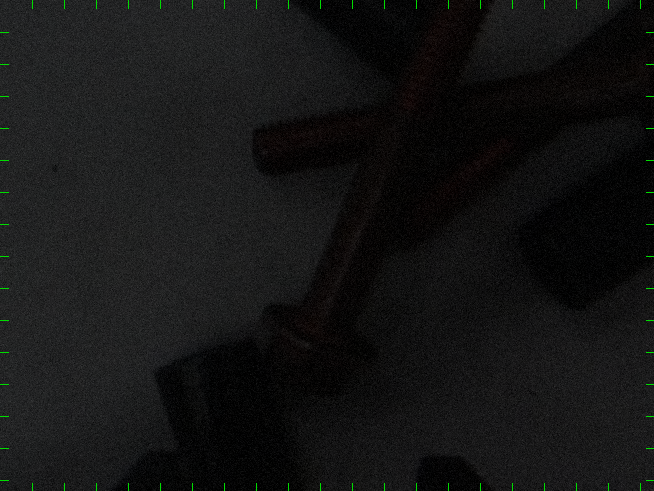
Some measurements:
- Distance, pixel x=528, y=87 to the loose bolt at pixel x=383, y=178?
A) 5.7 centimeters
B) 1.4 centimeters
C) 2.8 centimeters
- C)
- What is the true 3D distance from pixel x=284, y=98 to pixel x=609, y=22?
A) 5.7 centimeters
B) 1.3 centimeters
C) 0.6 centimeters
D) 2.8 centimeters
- A)
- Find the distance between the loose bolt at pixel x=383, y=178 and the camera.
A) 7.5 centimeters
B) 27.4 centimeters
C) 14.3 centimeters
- C)
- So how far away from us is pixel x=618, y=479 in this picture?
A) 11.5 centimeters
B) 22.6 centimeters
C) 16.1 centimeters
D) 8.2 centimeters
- C)
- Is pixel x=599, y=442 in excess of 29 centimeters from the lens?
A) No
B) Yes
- A)
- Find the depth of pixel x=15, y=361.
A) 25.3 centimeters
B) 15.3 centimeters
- B)
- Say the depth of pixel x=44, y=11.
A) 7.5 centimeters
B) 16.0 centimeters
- B)
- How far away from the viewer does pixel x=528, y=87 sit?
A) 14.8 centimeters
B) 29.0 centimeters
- A)
